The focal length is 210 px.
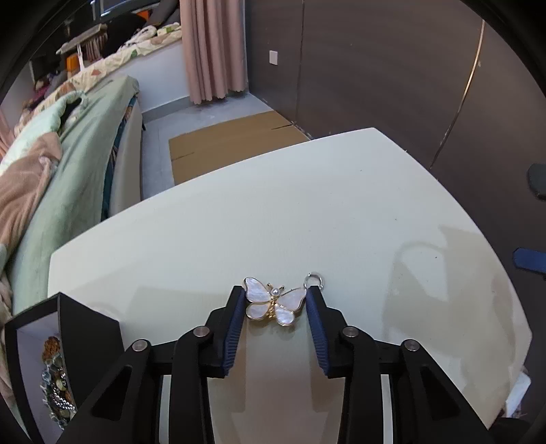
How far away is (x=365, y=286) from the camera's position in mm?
129

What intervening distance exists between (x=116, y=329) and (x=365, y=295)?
0.171 m

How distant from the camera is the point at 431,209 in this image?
16.4 cm

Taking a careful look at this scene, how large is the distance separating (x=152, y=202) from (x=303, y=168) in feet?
0.470

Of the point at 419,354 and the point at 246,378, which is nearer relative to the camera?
the point at 419,354

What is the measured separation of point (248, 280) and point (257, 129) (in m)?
1.082

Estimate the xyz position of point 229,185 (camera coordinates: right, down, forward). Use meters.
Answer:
(-0.039, -0.045, 0.176)

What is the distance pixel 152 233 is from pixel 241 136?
98.2cm

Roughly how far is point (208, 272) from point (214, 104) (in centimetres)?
153.3

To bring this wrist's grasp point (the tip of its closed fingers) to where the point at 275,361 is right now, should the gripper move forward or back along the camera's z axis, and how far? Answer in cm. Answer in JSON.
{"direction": "back", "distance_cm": 2.5}

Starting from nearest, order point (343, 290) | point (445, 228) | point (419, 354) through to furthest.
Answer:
point (419, 354), point (343, 290), point (445, 228)

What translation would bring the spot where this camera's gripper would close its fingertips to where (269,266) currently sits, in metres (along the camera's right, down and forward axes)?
(-0.003, -0.016, 0.007)

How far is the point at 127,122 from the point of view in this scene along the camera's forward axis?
673 millimetres

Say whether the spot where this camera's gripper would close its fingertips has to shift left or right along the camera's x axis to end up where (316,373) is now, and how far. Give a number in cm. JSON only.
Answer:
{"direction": "right", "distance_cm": 2.4}

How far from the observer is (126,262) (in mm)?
135

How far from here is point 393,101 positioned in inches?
18.20

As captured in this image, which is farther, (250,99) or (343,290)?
(250,99)

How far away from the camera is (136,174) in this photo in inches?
25.33

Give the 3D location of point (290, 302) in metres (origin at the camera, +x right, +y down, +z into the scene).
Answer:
(0.009, 0.038, 0.119)

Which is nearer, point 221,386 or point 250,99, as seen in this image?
point 221,386

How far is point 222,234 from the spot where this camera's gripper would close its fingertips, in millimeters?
56

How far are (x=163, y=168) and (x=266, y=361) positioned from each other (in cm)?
101.2

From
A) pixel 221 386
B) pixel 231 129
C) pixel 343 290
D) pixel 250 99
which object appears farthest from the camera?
pixel 250 99

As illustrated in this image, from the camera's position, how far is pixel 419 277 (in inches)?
5.13

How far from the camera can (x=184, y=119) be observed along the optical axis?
1144mm

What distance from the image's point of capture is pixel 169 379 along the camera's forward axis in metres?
0.095

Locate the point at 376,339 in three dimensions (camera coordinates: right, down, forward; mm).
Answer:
(65, 64, 110)
